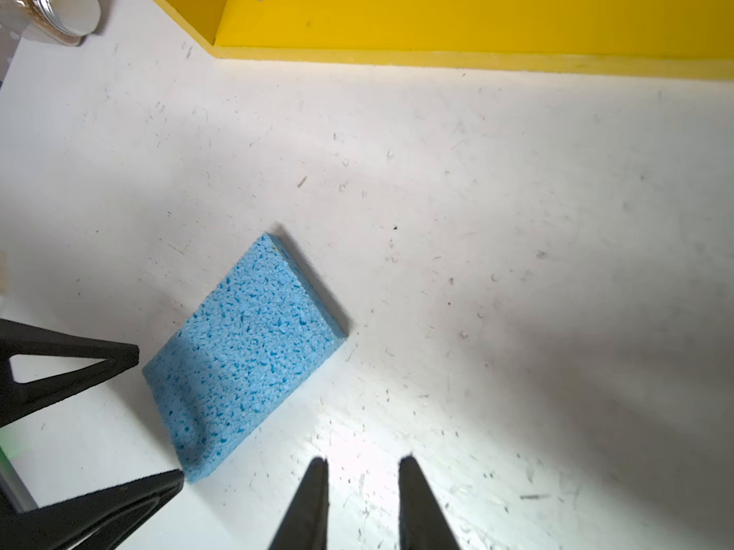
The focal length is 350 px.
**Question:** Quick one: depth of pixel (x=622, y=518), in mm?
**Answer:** I'd estimate 136 mm.

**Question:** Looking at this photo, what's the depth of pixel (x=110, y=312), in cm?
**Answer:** Close to 26.3 cm.

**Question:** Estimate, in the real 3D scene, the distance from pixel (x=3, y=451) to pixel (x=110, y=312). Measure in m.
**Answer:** About 0.157 m, straight-line.

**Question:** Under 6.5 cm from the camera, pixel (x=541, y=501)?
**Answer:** No

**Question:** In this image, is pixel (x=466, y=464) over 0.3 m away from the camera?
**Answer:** No

